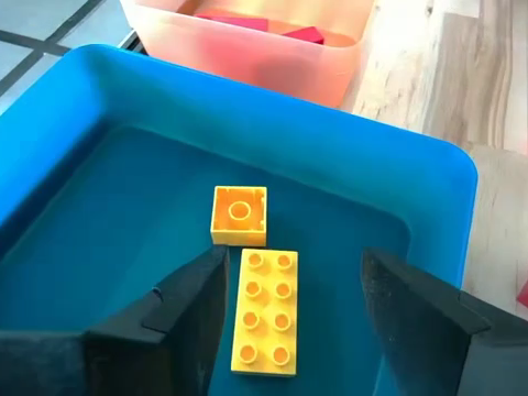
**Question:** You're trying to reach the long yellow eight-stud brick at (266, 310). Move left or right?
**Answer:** Left

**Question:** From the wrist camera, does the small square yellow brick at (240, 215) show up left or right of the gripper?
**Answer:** Left

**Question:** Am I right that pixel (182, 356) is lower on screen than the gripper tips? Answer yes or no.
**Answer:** Yes

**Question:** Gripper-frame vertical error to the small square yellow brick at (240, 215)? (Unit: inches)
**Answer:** 1.0 inches down

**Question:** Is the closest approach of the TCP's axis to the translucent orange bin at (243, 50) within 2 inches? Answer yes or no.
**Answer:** No

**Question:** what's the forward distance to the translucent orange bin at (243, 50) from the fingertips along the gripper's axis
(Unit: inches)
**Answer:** 6.9 inches

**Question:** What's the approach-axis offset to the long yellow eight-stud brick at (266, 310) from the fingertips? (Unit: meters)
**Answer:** 0.057 meters

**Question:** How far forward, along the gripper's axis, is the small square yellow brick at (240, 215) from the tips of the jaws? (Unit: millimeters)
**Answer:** 105 millimeters

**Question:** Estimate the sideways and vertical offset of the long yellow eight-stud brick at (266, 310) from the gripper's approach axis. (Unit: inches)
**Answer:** 0.4 inches left and 2.4 inches down

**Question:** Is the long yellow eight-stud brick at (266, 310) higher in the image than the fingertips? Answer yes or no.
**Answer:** No

